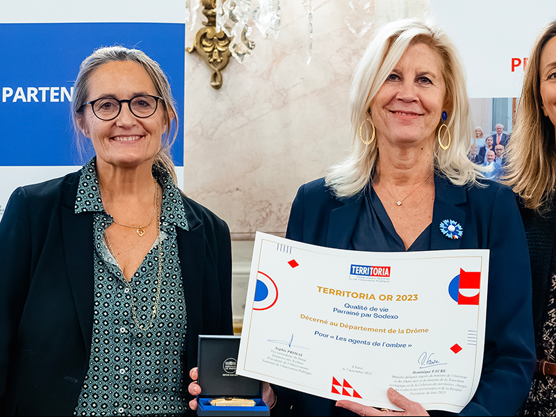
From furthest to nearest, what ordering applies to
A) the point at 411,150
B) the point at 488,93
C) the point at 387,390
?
1. the point at 488,93
2. the point at 411,150
3. the point at 387,390

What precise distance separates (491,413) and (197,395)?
2.91 feet

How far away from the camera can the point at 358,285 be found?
74.6 inches

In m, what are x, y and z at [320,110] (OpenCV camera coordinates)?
(0.22, -0.52, 3.50)

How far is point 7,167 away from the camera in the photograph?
130 inches

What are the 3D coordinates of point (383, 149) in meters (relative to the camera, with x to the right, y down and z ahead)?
(0.35, -0.20, 2.20)

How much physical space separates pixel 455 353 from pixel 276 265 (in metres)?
0.57

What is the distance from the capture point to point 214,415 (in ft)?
6.44

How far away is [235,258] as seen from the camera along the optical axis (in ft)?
11.8

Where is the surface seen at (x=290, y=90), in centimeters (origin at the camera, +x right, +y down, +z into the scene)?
(7, -63, 351)

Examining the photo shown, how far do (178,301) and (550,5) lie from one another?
225 cm

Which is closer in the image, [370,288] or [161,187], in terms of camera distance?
[370,288]

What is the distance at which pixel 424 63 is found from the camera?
2100 millimetres

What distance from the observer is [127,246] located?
2297 millimetres

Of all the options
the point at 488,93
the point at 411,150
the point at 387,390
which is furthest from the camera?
the point at 488,93

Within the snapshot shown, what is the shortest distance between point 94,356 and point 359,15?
7.25ft

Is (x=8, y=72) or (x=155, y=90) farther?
(x=8, y=72)

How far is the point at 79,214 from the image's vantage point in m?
2.28

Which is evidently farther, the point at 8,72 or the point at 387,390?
the point at 8,72

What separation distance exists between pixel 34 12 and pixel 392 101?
6.83 ft

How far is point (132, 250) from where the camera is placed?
229 centimetres

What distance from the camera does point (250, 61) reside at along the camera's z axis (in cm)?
352

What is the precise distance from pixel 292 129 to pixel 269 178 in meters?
0.29
